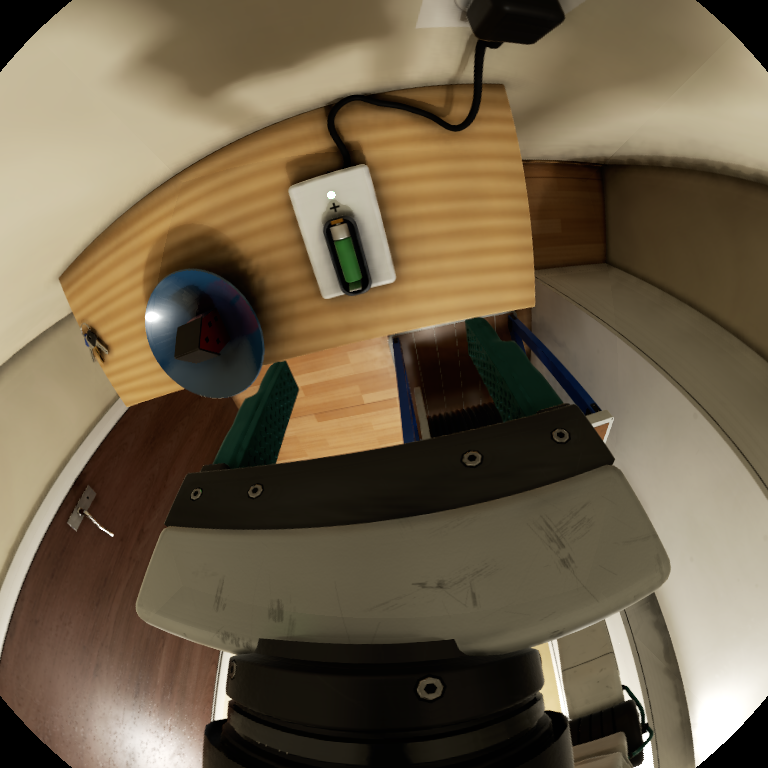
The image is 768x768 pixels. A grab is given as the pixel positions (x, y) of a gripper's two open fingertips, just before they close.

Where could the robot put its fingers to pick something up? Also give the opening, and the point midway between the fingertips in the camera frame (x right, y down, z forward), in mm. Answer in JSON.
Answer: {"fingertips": [[296, 245], [393, 218]], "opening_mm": 90, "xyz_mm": [-35, -134, 236]}

